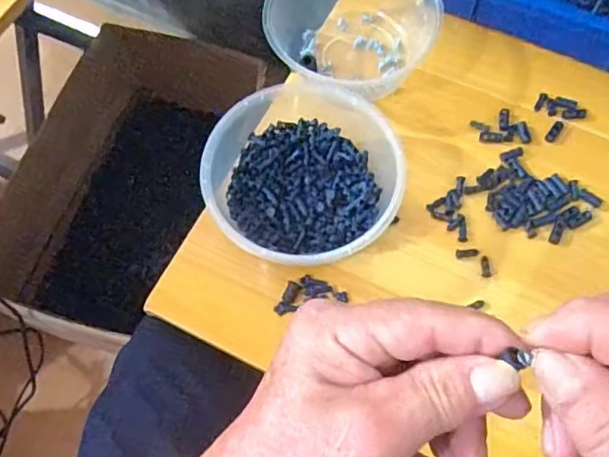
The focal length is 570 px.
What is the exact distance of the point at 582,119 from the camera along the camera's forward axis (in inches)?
18.48

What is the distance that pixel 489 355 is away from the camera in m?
0.204

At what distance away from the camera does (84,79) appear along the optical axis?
0.913 meters

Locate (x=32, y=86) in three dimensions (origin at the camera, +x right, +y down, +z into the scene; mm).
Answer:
(-410, -214, 860)

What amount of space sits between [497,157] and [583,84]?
0.105 meters

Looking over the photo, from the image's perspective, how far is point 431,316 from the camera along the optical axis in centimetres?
20.5

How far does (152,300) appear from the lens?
0.433m

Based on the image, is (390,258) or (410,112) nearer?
(390,258)

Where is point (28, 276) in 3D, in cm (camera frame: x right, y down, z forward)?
(-43.5, 7.6, 89.8)

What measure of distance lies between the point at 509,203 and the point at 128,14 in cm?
108.1

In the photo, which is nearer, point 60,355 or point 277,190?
point 277,190

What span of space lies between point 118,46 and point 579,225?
2.579 ft

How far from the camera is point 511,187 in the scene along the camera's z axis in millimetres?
447

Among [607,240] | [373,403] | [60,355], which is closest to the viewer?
[373,403]

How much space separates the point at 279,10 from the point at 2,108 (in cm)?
81.9

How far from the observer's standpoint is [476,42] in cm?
51.0

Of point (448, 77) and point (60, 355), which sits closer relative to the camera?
point (448, 77)

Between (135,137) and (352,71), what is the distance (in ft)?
2.033

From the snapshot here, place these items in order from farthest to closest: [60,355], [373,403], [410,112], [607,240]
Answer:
[60,355] > [410,112] > [607,240] > [373,403]

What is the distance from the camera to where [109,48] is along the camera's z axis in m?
0.935

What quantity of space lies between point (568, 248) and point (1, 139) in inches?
41.58

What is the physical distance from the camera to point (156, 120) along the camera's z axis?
1.039 m

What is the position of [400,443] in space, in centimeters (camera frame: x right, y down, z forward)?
(3.2, 7.2, 19.2)
